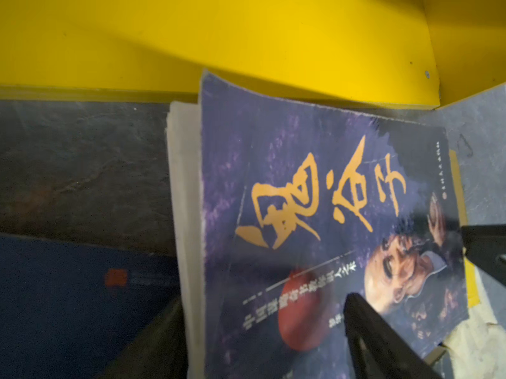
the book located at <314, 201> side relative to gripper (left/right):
Right.
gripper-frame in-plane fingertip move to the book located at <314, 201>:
Right by 0.028m and up by 0.033m.
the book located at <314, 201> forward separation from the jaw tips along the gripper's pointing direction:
0.032m.
